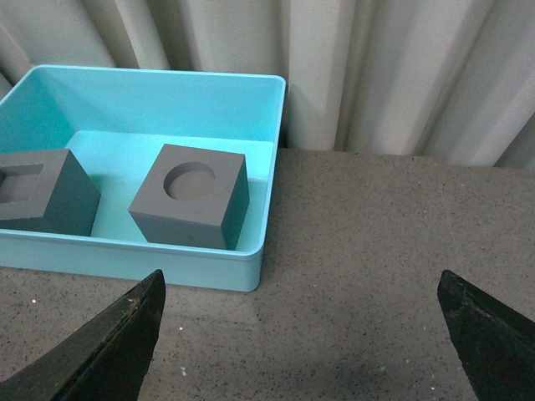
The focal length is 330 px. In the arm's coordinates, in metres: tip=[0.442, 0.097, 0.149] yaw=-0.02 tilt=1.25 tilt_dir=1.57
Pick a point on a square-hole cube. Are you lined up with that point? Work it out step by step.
Square-hole cube: pixel (48, 195)
Where the gripper would land if it went straight down: below the picture
Gap right in the picture ≈ -0.223 m
Gap up in the picture ≈ 0.162 m
Picture right, in the arm's axes = (cos(yaw), sin(yaw)) = (cos(-0.02), sin(-0.02)) = (1.000, -0.020)
Picture up, in the arm's axes = (-sin(yaw), cos(yaw)) = (0.020, 1.000)
Move = gap right × picture right + gap up × picture up = -0.223 × (1.000, -0.020) + 0.162 × (0.020, 1.000) = (-0.220, 0.166) m
Target = tip + move = (0.442, 0.097) + (-0.220, 0.166) = (0.222, 0.263) m
Distance to move = √((-0.220)² + 0.166²) = 0.276 m
Lined up (within 0.02 m)? 0.276 ≥ 0.02, so no
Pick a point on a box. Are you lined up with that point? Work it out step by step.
Box: pixel (114, 116)
Where the gripper would land if it went straight down: below the picture
Gap right in the picture ≈ -0.233 m
Gap up in the picture ≈ 0.344 m
Picture right, in the arm's axes = (cos(yaw), sin(yaw)) = (cos(-0.02), sin(-0.02)) = (1.000, -0.020)
Picture up, in the arm's axes = (-sin(yaw), cos(yaw)) = (0.020, 1.000)
Move = gap right × picture right + gap up × picture up = -0.233 × (1.000, -0.020) + 0.344 × (0.020, 1.000) = (-0.226, 0.349) m
Target = tip + move = (0.442, 0.097) + (-0.226, 0.349) = (0.216, 0.446) m
Distance to move = √((-0.226)² + 0.349²) = 0.416 m
Lined up (within 0.02 m)? 0.416 ≥ 0.02, so no
